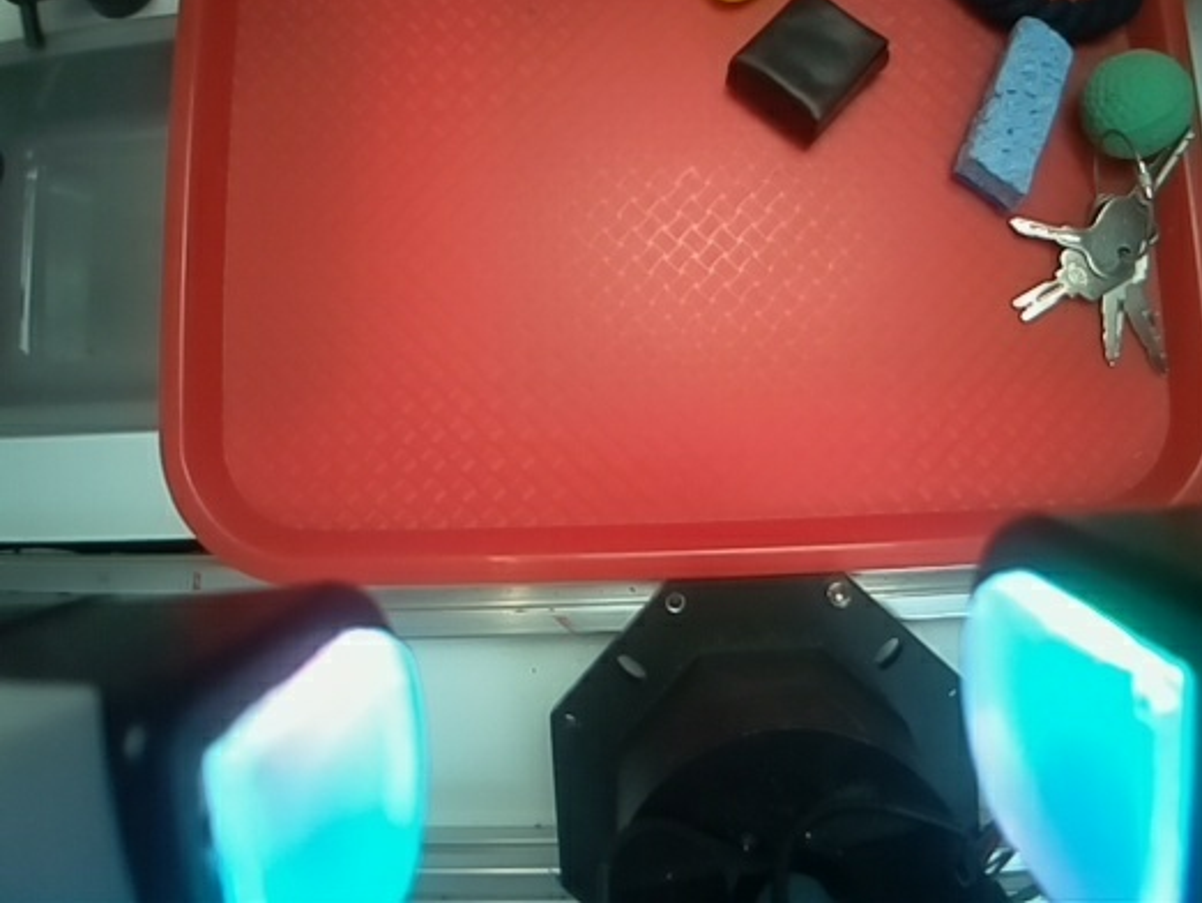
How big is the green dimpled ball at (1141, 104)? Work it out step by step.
Physical size ≈ 4.0 cm
Opposite edges: (1083, 104), (1193, 104)
Size in pixels = 1193 − 1083 = 110 px
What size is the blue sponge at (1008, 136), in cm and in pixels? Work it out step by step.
Physical size ≈ 6.9 cm
Opposite edges: (983, 196), (1054, 33)
Size in pixels = √((1054 − 983)² + (196 − 33)²) = 178 px
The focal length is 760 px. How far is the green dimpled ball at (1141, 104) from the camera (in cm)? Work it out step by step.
Depth = focal length × physical size / size in pixels = 760 × 4.0 / 110 = 27.6 cm
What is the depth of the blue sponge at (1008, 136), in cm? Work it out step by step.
Depth = focal length × physical size / size in pixels = 760 × 6.9 / 178 = 29.5 cm
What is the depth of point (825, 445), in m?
0.295
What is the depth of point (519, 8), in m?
0.307
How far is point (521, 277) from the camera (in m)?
0.298
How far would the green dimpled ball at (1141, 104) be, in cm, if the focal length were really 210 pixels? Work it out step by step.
Depth = focal length × physical size / size in pixels = 210 × 4.0 / 110 = 7.6 cm
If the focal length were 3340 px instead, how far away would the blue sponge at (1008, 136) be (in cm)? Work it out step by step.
Depth = focal length × physical size / size in pixels = 3340 × 6.9 / 178 = 129.5 cm
